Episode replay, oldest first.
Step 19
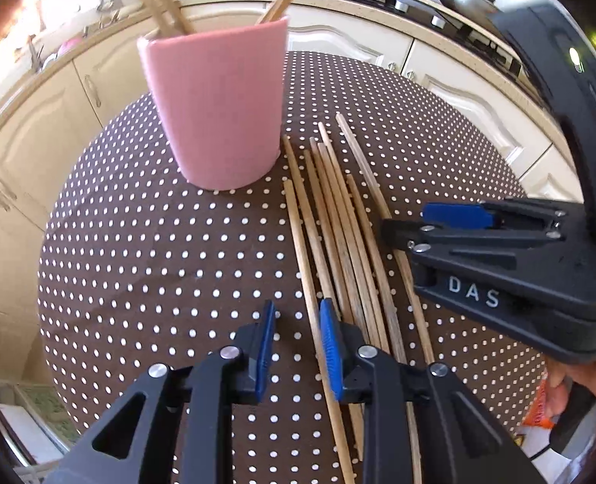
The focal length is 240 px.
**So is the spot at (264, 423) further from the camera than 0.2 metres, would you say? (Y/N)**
N.

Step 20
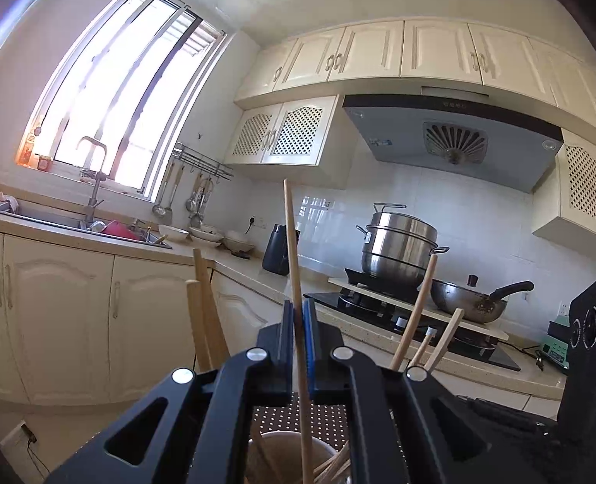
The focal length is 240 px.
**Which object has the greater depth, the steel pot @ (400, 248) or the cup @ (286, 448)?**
The steel pot, it's more distant.

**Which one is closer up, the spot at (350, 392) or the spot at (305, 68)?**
Going with the spot at (350, 392).

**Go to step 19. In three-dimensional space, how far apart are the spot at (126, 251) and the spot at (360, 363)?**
~0.172 metres

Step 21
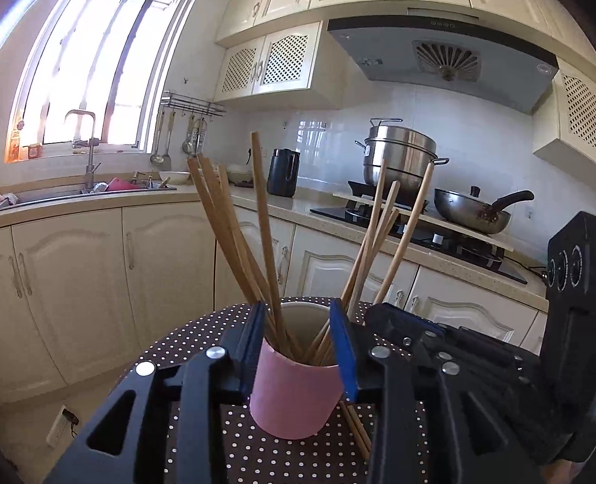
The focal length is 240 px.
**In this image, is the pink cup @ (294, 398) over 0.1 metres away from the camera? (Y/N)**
Y.

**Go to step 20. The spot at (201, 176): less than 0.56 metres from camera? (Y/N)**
N.

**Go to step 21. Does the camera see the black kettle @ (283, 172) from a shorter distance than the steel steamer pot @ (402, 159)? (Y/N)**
N.

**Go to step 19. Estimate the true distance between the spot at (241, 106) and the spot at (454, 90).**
That's roughly 0.552 metres.

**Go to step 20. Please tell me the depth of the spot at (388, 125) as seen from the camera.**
0.847 metres.

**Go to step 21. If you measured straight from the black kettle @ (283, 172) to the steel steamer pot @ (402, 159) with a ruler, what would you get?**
Approximately 0.555 metres.

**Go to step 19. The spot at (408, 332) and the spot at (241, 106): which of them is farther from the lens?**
I think the spot at (408, 332).

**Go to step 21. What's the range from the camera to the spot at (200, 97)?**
Roughly 1.216 metres.

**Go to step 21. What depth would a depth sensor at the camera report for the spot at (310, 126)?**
That's 1.316 metres.

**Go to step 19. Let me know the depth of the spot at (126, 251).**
Approximately 0.145 metres.

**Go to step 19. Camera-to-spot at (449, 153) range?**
That's 0.219 metres.

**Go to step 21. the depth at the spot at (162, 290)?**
I'd say 0.833 metres.

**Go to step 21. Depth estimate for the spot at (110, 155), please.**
Around 0.908 metres.

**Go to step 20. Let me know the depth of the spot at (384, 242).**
About 0.788 metres.

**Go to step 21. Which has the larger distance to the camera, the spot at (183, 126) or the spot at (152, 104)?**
The spot at (183, 126) is further away.

